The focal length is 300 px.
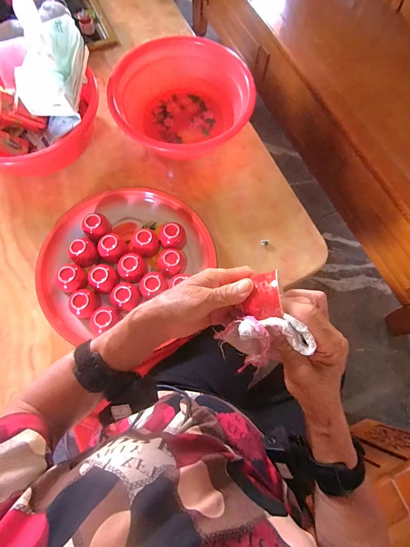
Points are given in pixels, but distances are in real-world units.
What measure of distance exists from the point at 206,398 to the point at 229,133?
0.513 metres

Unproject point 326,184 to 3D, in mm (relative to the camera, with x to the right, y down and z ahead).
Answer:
(486, -356, 1210)

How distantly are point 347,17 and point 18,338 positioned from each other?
172.2 centimetres

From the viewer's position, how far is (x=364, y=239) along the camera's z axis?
3.622 feet

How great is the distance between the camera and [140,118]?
697mm

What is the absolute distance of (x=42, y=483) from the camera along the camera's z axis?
244 mm

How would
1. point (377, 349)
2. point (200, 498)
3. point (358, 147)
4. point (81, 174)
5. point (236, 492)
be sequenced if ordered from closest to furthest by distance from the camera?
point (200, 498)
point (236, 492)
point (81, 174)
point (358, 147)
point (377, 349)

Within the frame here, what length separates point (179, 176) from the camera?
2.265 feet

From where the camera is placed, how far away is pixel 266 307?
284 millimetres

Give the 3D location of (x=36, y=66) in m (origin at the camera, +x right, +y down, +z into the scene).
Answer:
(-0.304, -0.374, 0.545)

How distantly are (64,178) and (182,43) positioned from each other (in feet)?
1.328

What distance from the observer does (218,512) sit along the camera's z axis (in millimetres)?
244

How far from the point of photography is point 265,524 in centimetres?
24.6

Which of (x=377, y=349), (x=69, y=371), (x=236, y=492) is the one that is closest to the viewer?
(x=236, y=492)

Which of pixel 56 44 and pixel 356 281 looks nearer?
pixel 56 44

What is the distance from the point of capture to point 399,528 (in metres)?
0.660

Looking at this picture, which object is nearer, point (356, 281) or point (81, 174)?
point (81, 174)

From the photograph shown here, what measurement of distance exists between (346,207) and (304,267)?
0.656m

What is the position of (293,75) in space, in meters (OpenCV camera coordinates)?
(0.341, -0.761, 1.161)

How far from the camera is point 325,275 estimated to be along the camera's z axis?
3.949 ft

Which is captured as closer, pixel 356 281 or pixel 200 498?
pixel 200 498

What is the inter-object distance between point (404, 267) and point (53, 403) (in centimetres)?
108.5

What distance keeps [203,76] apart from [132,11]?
354 millimetres
